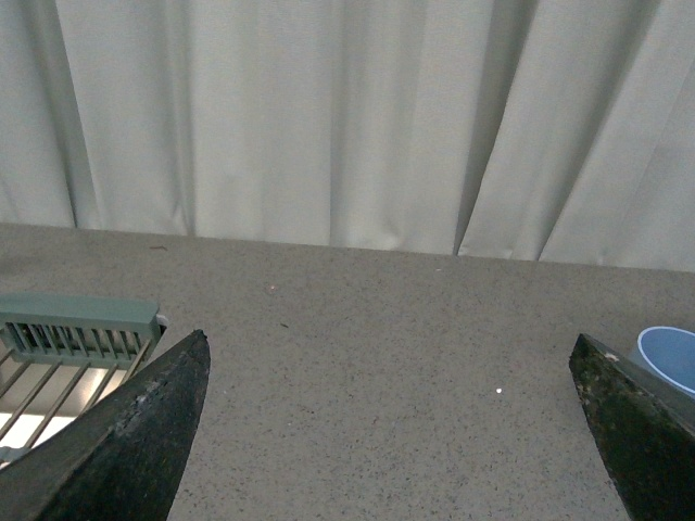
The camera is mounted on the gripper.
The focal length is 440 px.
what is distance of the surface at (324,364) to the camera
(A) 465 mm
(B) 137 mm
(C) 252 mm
(A)

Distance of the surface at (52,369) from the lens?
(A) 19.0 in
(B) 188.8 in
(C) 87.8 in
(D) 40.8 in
(A)

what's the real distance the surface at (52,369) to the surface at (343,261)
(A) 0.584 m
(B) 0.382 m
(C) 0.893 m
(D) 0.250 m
(B)

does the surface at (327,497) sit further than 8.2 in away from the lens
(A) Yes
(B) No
(A)

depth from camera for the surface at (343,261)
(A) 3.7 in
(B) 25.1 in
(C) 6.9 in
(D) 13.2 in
(B)

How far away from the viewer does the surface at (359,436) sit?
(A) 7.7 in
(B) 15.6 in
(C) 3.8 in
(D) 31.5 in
(B)

